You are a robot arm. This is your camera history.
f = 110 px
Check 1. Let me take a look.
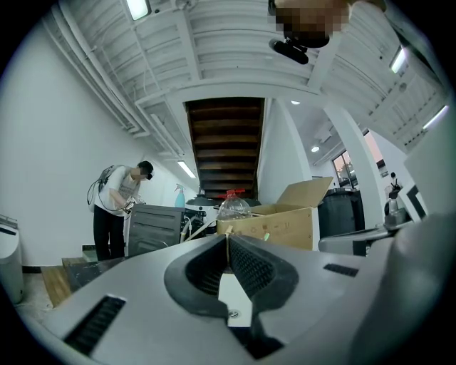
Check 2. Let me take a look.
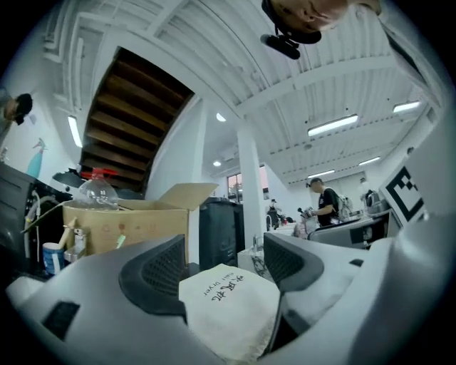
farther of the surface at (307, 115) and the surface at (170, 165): The surface at (307, 115)
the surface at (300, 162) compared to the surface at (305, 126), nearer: The surface at (305, 126)
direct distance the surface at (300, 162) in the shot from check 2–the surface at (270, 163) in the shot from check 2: 4.8 feet
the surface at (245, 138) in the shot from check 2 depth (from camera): 5.9 feet
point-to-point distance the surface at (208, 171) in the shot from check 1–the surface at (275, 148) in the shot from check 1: 4.9 feet
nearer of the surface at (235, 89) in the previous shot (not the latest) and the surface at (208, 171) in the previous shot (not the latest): The surface at (235, 89) in the previous shot (not the latest)
